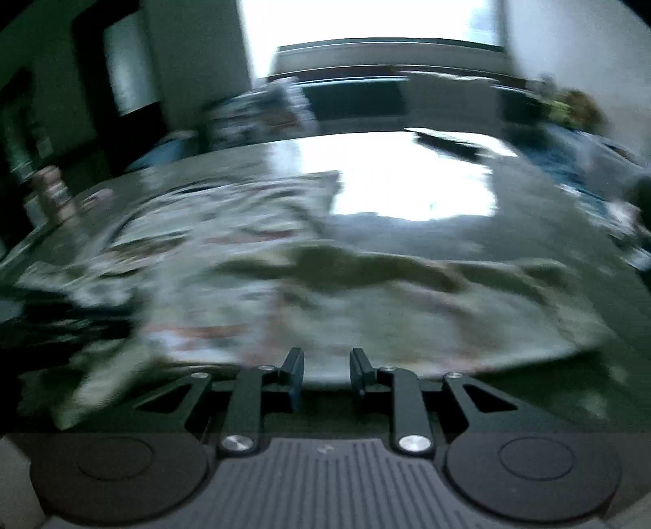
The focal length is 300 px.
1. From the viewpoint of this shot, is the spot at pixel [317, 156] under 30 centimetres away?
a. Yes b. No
b
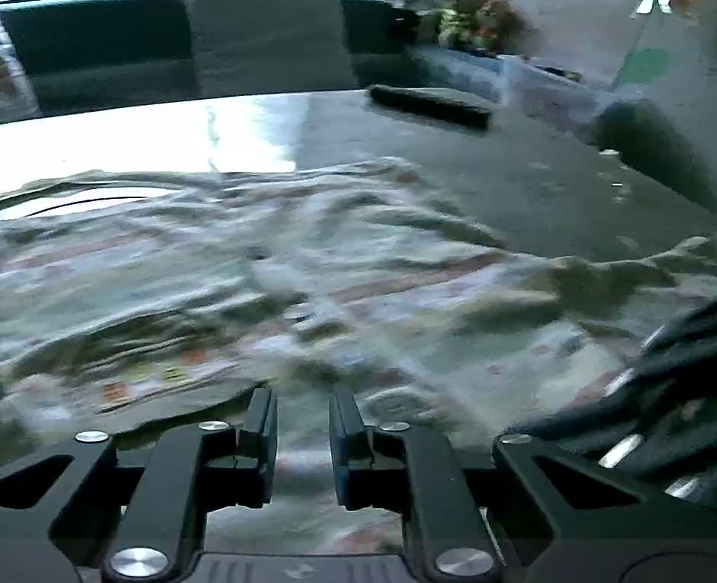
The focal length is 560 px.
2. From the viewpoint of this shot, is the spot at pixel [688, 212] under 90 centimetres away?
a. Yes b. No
a
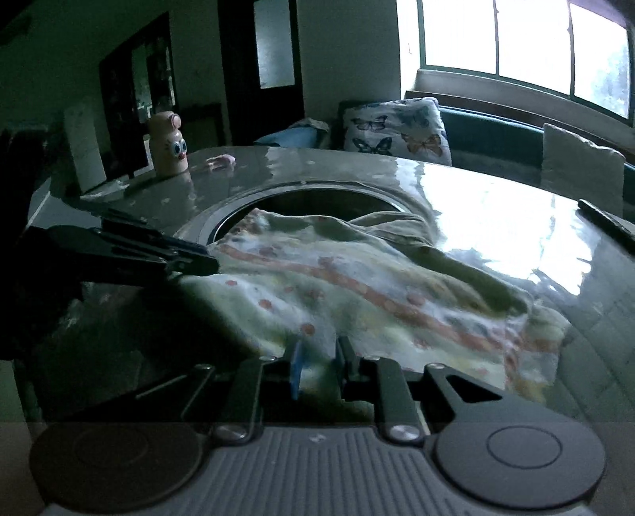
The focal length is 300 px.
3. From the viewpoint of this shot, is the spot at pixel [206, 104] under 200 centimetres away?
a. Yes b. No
b
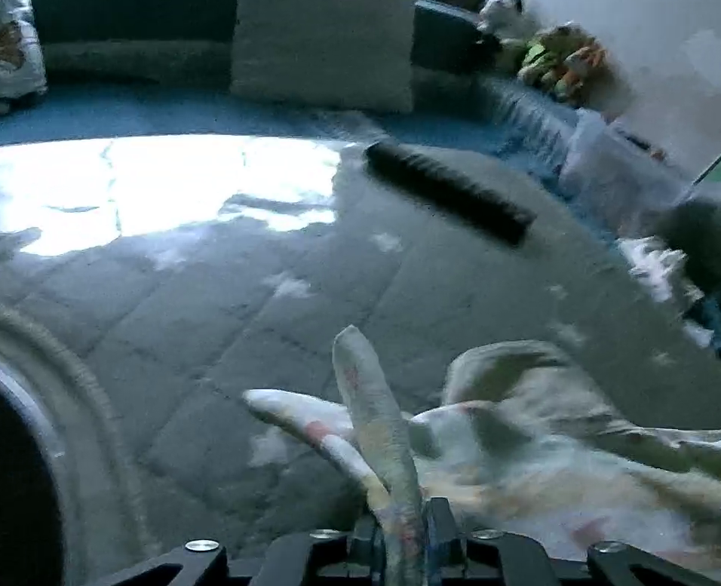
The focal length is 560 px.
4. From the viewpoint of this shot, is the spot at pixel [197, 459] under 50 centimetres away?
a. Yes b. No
a
